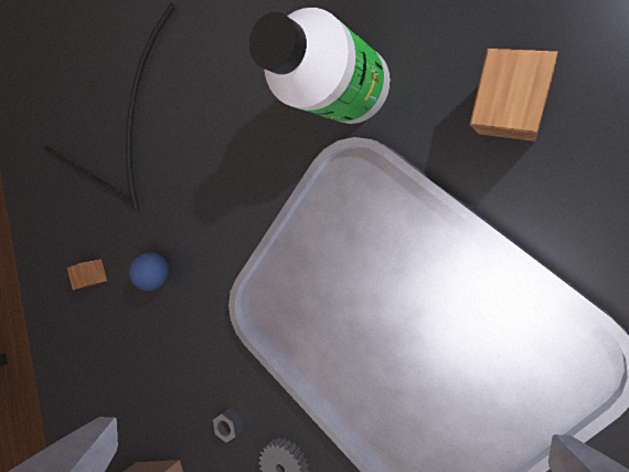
Subtracting the depth of the block @ (x=512, y=93) from that of the gear @ (x=284, y=465) gives 15.8 cm.
The point at (x=91, y=108) sits 48.3 cm from the camera.
The image puts the nut @ (x=224, y=428) at a depth of 43.7 cm.
Out of the point at (x=83, y=326) and the ball @ (x=149, y=271), the one further from the camera is the point at (x=83, y=326).
Looking at the bottle @ (x=319, y=65) and the tray @ (x=425, y=332), the camera sits closer to the bottle.
The image puts the point at (x=417, y=239) at a depth of 32.9 cm.
